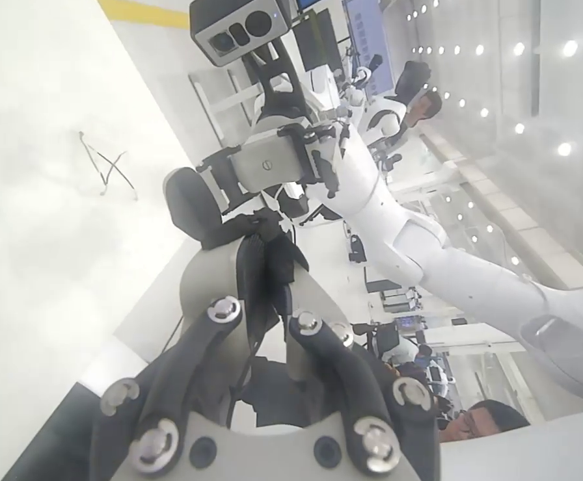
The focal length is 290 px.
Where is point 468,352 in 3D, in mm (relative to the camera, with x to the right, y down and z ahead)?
(2949, 1899, 5057)

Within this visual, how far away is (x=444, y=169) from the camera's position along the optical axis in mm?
6331

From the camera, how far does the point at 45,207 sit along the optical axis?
0.316m

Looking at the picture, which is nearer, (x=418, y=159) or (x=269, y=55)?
(x=269, y=55)

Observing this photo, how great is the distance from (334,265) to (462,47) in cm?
516.2

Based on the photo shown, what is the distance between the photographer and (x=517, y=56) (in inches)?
193.29

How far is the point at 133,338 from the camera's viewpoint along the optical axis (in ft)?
3.535

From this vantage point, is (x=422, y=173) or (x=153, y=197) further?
(x=422, y=173)

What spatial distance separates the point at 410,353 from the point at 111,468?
389.1cm

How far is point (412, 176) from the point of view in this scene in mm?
6402

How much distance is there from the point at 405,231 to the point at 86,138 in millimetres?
486

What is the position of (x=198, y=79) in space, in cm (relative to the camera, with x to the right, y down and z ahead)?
(-63.6, -108.3, 194.3)

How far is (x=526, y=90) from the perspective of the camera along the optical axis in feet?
16.167

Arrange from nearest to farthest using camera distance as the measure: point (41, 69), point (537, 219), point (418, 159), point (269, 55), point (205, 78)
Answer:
point (269, 55)
point (41, 69)
point (205, 78)
point (537, 219)
point (418, 159)

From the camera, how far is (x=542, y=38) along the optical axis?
442.9cm

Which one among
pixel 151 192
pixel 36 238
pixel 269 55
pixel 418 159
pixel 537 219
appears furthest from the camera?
pixel 418 159

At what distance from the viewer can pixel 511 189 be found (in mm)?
5702

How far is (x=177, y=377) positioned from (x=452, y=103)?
7.598 meters

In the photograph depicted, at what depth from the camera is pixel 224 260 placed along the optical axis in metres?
0.111

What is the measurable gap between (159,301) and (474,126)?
701.9 cm

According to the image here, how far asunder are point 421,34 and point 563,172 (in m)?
3.707

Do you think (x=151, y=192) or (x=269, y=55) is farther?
(x=151, y=192)

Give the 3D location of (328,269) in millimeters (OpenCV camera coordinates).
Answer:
(466, 385, 3797)
